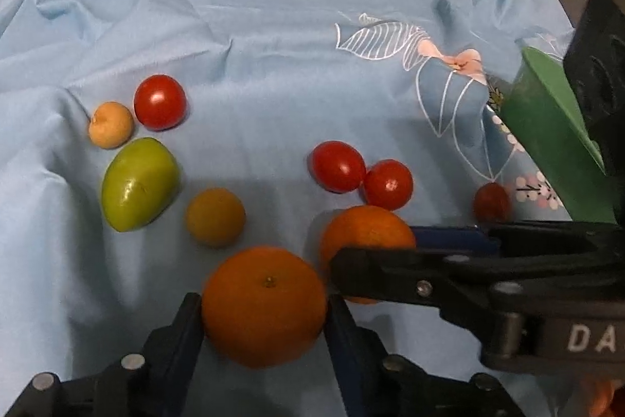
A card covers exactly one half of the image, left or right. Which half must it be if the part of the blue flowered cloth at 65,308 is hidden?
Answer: Left.
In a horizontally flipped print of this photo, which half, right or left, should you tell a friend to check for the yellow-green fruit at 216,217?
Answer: Right.
